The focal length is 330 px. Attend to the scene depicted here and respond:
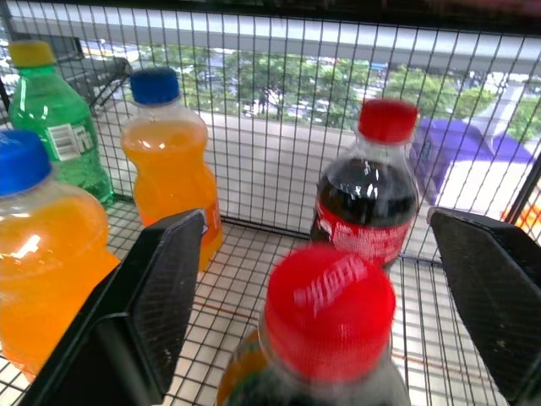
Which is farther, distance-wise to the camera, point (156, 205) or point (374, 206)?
point (156, 205)

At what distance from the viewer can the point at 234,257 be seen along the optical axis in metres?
0.31

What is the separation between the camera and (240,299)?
0.895 feet

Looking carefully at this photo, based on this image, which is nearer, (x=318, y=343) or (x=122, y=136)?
(x=318, y=343)

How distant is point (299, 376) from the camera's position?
0.07m

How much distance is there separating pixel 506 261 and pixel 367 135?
0.13 metres

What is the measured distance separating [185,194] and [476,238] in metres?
0.21

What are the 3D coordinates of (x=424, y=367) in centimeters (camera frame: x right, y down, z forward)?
(11.0, 11.5, 22.8)

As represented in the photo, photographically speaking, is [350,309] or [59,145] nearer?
[350,309]

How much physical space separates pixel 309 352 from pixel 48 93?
0.30 m

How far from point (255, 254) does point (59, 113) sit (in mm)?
209

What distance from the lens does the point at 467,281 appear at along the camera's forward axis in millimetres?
80

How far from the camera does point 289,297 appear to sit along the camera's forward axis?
0.254ft

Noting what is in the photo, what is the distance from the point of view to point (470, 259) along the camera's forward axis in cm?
8.0

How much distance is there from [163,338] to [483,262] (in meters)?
0.07

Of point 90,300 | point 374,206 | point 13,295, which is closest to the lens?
point 90,300

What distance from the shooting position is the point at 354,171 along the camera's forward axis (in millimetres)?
191

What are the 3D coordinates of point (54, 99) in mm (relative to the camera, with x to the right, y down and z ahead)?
(-177, -85, 276)

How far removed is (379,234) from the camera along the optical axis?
19.5 cm

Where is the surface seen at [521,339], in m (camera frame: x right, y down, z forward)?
(0.050, 0.027, 0.064)

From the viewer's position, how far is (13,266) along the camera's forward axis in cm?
13.7

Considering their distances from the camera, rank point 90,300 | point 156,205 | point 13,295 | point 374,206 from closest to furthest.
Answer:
point 90,300 < point 13,295 < point 374,206 < point 156,205

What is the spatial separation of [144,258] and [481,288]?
75 millimetres
